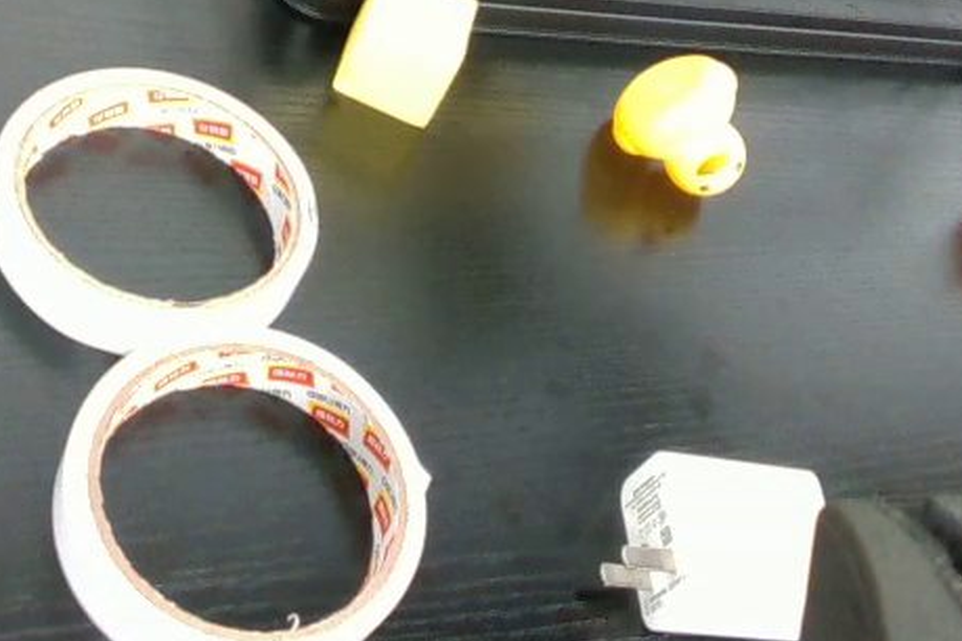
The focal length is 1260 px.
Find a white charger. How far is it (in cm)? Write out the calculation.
Position in the image: (722, 545)
Edge pixels: (699, 635), (722, 458)
Size in the image = sqrt((722 - 699)**2 + (635 - 458)**2) = 178 px
Physical size ~ 5.2 cm
Distance = focal length * physical size / size in the image = 1260 * 5.2 / 178 = 36.8 cm
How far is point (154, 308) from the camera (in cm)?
35.3
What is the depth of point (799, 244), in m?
0.509
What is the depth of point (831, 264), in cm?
50.9
